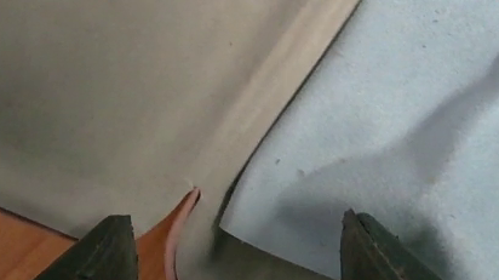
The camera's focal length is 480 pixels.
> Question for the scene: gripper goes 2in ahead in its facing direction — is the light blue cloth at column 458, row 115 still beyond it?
no
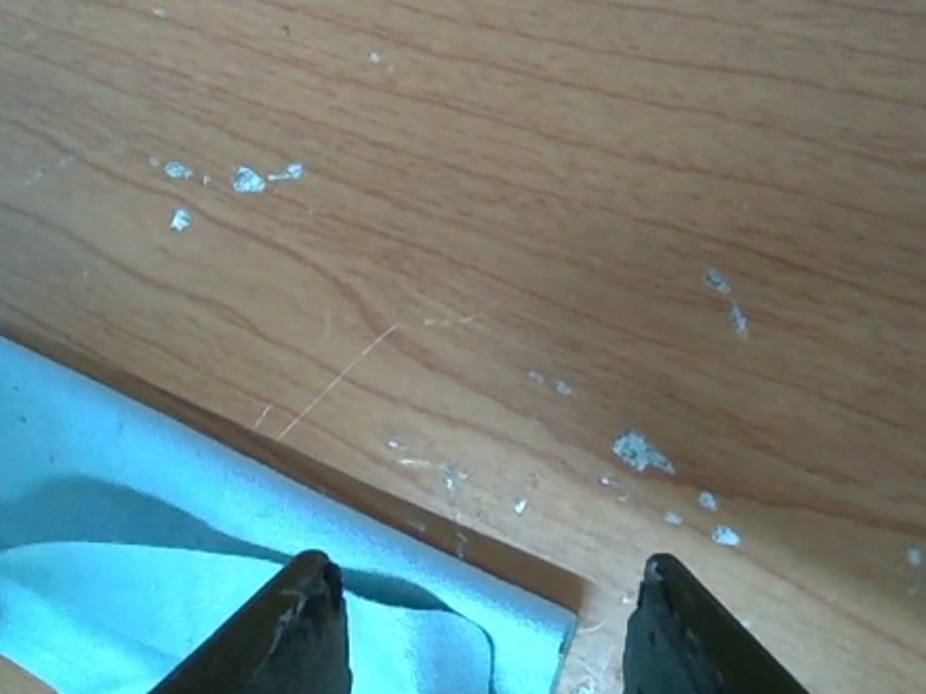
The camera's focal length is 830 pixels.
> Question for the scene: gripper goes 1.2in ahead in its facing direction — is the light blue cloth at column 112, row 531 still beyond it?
yes
